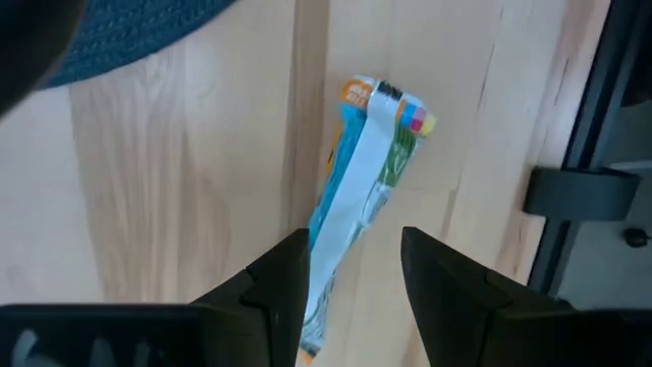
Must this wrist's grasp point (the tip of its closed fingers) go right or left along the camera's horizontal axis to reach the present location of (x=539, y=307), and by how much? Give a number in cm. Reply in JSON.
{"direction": "right", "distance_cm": 2.7}

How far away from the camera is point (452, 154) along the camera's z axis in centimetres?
16.4

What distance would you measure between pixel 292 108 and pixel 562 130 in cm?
13.7

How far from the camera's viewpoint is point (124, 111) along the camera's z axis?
0.142 m

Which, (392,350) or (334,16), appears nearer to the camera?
(334,16)

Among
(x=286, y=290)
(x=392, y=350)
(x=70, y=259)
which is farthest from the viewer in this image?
(x=392, y=350)

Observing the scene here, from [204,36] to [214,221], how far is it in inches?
3.29

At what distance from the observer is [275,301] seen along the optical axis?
0.207 feet

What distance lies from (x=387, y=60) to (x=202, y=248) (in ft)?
0.414

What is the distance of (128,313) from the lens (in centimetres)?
3.5

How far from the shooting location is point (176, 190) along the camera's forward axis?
0.155 m

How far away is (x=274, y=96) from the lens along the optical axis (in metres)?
0.147

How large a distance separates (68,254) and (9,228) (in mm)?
26

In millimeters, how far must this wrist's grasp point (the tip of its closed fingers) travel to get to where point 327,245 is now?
31

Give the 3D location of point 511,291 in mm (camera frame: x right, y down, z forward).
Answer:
(36, 21, 64)

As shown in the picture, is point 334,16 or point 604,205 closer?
point 334,16

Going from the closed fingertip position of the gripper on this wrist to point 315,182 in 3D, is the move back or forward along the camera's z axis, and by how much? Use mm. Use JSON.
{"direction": "forward", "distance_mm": 51}

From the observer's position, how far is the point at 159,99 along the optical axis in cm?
14.2

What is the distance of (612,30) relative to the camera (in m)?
0.154

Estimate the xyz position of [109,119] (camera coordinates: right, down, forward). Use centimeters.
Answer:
(-9.6, -2.9, 14.2)

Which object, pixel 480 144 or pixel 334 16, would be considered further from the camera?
pixel 480 144

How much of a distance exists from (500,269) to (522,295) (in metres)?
0.143

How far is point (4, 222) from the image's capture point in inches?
5.92

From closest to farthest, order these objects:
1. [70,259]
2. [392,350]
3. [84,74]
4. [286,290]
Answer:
[286,290] → [84,74] → [70,259] → [392,350]

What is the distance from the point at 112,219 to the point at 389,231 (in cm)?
13.6

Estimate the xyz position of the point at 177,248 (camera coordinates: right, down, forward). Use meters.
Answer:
(-0.075, 0.031, 0.163)

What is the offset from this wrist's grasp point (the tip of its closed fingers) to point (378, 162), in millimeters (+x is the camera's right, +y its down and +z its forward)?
(10, -29, 27)
